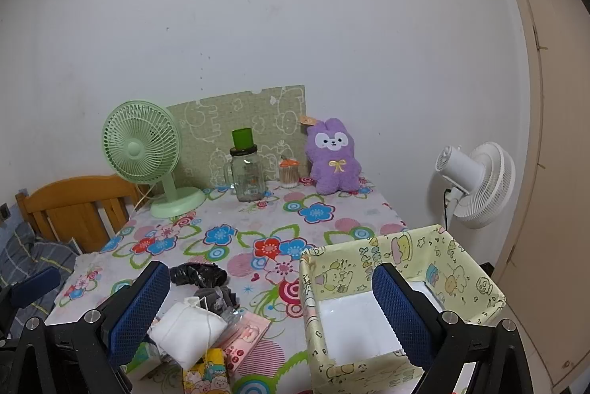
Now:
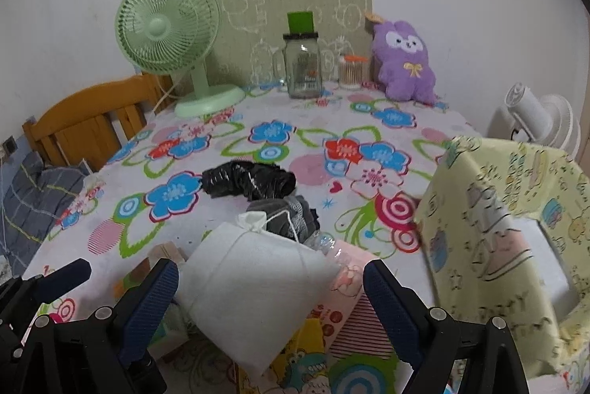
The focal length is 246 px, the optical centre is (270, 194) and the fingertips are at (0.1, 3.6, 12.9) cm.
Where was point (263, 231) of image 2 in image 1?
[196, 306]
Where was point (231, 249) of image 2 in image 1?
[179, 315]
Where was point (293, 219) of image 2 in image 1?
[217, 300]
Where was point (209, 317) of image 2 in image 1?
[167, 348]
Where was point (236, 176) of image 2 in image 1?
[190, 273]
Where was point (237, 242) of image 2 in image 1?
[182, 312]
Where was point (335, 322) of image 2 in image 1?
[239, 355]
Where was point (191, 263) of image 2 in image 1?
[160, 323]
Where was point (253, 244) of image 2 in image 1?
[189, 313]
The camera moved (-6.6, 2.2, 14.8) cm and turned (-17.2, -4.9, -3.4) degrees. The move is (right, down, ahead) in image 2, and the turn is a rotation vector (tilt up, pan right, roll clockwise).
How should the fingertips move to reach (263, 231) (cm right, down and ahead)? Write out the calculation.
Match in image 1: (196, 306)
Lens distortion: too large to triangulate
Depth: about 14.9 cm
Right of the camera = (x - centre x) * depth / focal length = (263 - 270) * 14.9 / 246 = -0.4 cm
Down from the camera = (y - centre y) * depth / focal length = (231 - 194) * 14.9 / 246 = 2.2 cm
From the fingertips = (right, down, depth) - fingertips = (-0.4, 2.2, 14.9) - (0.1, 3.6, 12.9) = (-0.5, -1.4, 2.0) cm
Would the fingertips close on that exact spot? no
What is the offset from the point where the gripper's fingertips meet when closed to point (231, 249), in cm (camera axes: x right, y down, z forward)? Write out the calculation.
Match in image 1: (179, 315)
Lens distortion: too large to triangulate
Depth: about 13.9 cm
Right of the camera = (x - centre x) * depth / focal length = (231 - 270) * 13.9 / 246 = -2.2 cm
Down from the camera = (y - centre y) * depth / focal length = (249 - 194) * 13.9 / 246 = 3.1 cm
From the fingertips = (right, down, depth) - fingertips = (-2.2, 3.1, 13.9) - (0.1, 3.6, 12.9) = (-2.3, -0.5, 1.0) cm
Would the fingertips close on that exact spot? maybe
